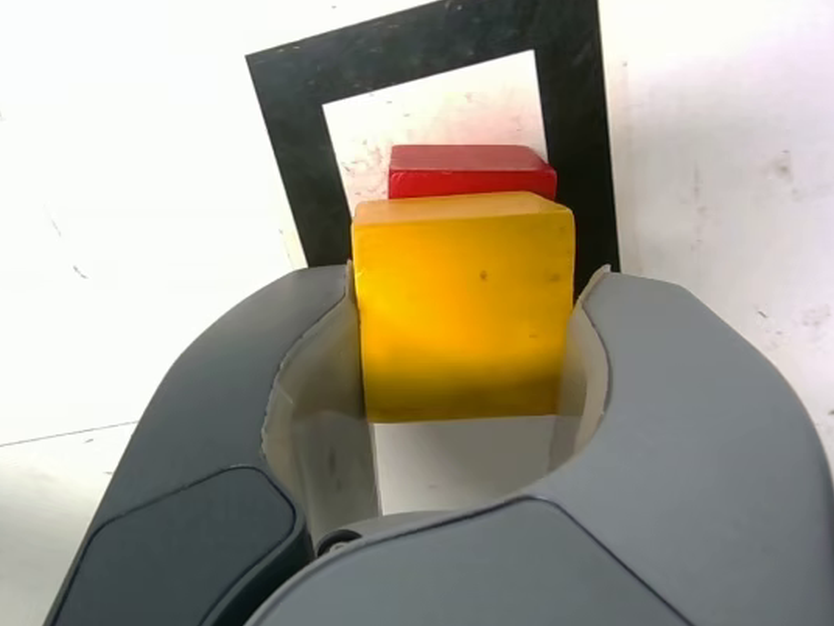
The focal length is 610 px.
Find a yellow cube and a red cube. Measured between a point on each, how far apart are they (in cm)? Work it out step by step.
Yellow cube: pixel (441, 344), depth ≈ 11.1 cm
Red cube: pixel (424, 168), depth ≈ 14.8 cm
Offset in the image plane ≈ 4.2 cm
Depth offset = 14.8 - 11.1 = 3.7 cm
Total distance = √(offset in the image plane² + depth offset²) = √(4.2² + 3.7²) = 5.6 cm
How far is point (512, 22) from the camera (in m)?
0.165
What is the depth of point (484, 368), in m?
0.111
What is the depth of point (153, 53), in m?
0.174
